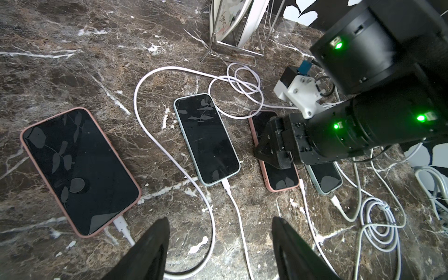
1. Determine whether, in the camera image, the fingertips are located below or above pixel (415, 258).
above
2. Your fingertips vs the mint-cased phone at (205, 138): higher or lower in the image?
lower
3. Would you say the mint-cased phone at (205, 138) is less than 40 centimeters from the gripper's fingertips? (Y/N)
Y
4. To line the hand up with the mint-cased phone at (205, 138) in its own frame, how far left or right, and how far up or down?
2.4 centimeters to the left, then 3.6 centimeters down
